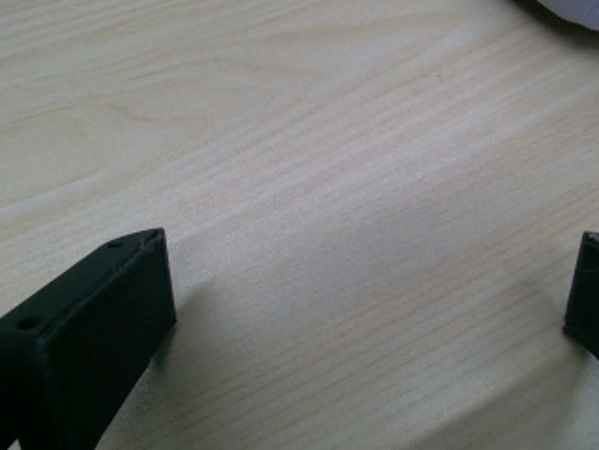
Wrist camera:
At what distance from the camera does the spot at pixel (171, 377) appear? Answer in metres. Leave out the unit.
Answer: 0.097
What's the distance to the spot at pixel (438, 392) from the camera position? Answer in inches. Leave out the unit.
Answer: 3.6
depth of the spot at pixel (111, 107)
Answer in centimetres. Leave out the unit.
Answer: 13.5
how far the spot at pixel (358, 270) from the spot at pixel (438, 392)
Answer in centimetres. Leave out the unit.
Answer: 3.4
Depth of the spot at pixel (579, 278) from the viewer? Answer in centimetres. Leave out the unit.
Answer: 7.7
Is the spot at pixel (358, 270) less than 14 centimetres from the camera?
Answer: yes
